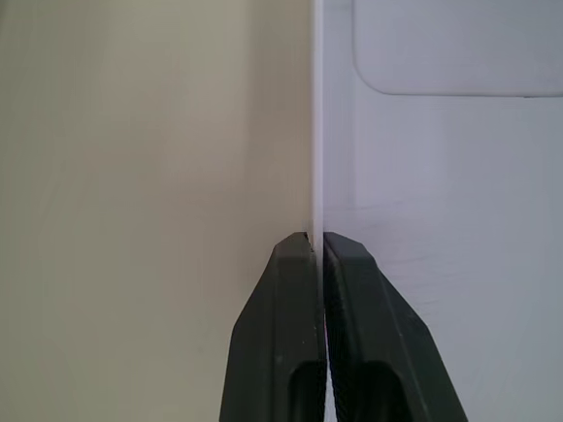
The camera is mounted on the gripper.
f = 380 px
point [343, 219] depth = 11.0 centimeters
point [291, 288] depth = 7.1 centimeters
point [346, 215] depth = 11.0 centimeters
